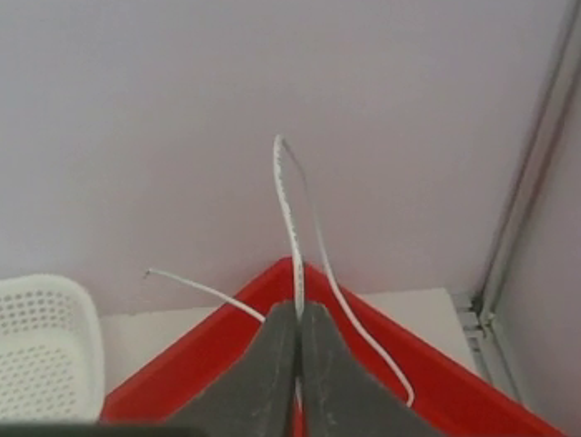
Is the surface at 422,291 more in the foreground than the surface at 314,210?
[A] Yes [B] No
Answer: B
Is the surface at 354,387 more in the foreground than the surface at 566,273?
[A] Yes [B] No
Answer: A
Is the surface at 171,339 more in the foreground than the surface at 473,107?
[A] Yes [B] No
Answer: B
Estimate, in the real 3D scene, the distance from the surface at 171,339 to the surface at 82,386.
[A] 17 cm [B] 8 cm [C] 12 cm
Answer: C
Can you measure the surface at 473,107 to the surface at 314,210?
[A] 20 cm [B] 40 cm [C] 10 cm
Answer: A
